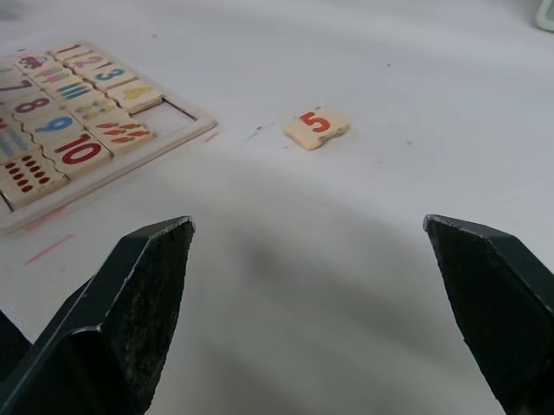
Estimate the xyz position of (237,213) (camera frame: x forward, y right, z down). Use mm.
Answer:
(167, -20, 4)

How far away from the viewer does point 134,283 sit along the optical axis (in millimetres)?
65

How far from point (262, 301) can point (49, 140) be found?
16.6 centimetres

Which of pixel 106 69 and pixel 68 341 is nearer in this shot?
pixel 68 341

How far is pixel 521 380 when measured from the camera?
63mm

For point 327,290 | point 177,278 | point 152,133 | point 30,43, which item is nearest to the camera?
point 177,278

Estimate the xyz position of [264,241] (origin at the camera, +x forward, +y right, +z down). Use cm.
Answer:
(15.5, -0.6, 1.6)

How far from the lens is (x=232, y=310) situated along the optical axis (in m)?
0.133

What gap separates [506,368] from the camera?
67 millimetres

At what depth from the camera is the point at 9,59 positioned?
0.288 meters

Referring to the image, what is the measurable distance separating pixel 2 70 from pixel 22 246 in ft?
0.659

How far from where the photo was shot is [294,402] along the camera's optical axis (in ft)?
0.360

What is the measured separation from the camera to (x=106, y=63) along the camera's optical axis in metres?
0.276

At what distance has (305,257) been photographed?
149mm

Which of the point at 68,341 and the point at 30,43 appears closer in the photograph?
the point at 68,341

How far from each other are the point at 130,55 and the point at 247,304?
0.861 feet

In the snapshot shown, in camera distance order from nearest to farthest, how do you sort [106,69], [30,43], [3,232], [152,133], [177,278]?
[177,278]
[3,232]
[152,133]
[106,69]
[30,43]

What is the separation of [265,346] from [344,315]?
32mm

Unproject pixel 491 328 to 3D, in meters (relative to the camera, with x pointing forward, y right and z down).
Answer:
(0.071, 0.045, 0.026)

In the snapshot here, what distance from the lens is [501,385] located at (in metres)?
0.068

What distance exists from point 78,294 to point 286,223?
11.0 centimetres

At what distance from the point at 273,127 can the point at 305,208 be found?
7.3cm

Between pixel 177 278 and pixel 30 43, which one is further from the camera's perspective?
pixel 30 43
